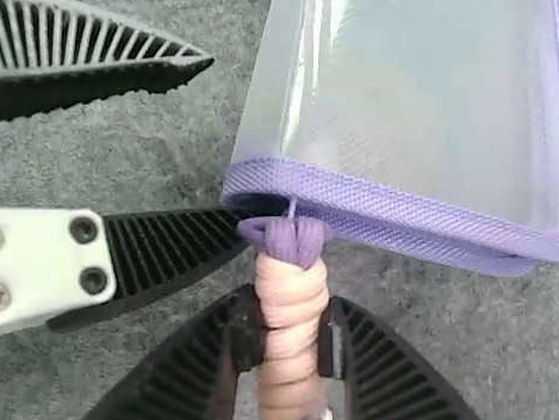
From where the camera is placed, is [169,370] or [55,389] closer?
[169,370]

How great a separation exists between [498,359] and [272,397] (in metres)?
0.199

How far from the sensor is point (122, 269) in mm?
126

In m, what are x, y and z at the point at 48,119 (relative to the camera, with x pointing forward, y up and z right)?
(0.245, 0.039, -0.100)

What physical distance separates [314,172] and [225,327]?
58 mm

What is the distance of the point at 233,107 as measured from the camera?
0.252 metres

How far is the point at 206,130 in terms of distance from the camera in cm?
25.1

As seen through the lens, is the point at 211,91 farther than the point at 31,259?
Yes

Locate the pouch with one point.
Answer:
(414,78)

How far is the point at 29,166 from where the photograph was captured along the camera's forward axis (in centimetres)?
24.5

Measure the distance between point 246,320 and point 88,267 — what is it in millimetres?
37

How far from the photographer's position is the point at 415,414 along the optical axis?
0.277 ft

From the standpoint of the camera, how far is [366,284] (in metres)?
0.263

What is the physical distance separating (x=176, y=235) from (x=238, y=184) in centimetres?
2.4

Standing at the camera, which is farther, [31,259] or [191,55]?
[191,55]

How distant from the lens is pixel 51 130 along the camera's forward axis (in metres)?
0.245

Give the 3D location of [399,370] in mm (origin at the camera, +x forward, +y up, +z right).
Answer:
(95, -29, 22)

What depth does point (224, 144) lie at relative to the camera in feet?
0.828
